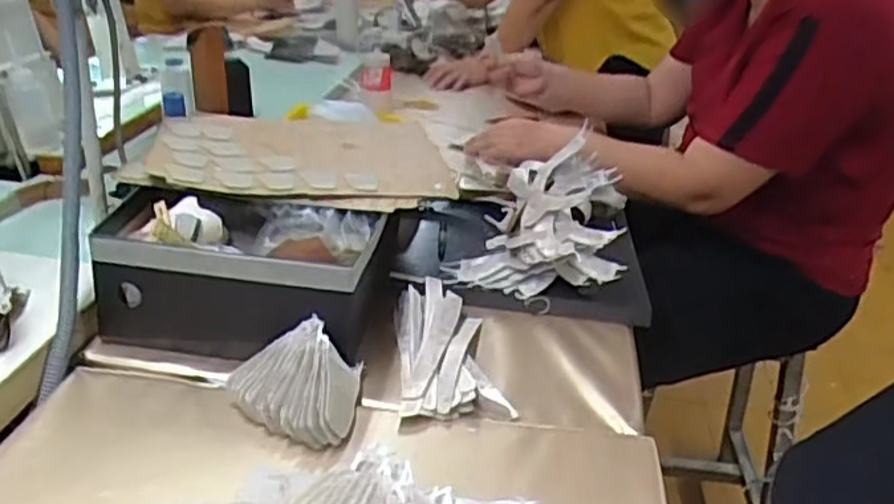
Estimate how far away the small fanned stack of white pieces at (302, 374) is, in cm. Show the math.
Edges: (265, 347), (345, 439)
Actual size ≈ 10.7 cm
Size in pixels = √((345 - 265)² + (439 - 347)²) = 122 px
Focal length ≈ 780 px
Distance from the camera = focal length · actual size / size in pixels = 780 · 10.7 / 122 = 68.4 cm
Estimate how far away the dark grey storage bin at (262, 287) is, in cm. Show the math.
Edges: (89, 236), (389, 271)
Actual size ≈ 30.4 cm
Size in pixels = √((389 - 89)² + (271 - 236)²) = 302 px
Distance from the camera = focal length · actual size / size in pixels = 780 · 30.4 / 302 = 78.5 cm
